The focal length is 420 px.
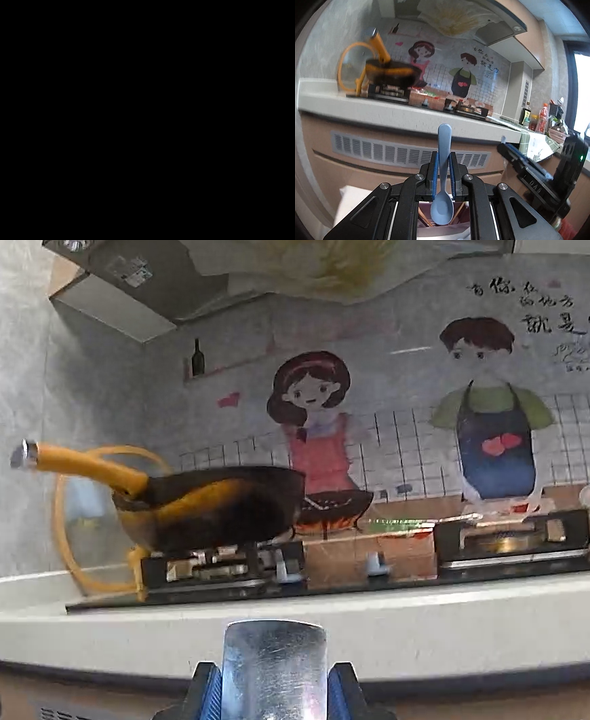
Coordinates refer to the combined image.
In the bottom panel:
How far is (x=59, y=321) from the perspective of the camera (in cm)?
81.2

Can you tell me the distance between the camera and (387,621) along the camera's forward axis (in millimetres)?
256

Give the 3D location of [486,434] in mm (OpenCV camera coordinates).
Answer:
(392, -108, 801)

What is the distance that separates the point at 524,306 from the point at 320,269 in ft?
1.519

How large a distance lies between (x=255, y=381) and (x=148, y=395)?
32.4cm

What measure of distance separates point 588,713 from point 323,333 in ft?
2.947

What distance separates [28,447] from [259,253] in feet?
1.995

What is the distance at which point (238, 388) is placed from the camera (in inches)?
39.27

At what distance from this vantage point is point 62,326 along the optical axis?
82.2 cm

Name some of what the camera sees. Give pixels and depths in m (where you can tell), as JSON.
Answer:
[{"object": "metal spatula", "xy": [274, 698]}, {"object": "kitchen counter", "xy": [345, 623], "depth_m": 0.264}, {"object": "wok", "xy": [210, 508], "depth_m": 0.537}]

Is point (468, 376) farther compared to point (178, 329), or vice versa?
point (178, 329)

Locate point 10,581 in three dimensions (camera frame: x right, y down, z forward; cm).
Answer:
(-49.6, 15.2, 58.9)

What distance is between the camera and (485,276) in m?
0.831

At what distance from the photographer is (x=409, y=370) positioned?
34.19 inches

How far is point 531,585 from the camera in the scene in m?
0.245

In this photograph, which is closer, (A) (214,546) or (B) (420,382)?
(A) (214,546)

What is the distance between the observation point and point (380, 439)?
0.872m

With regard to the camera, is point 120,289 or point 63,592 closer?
point 63,592
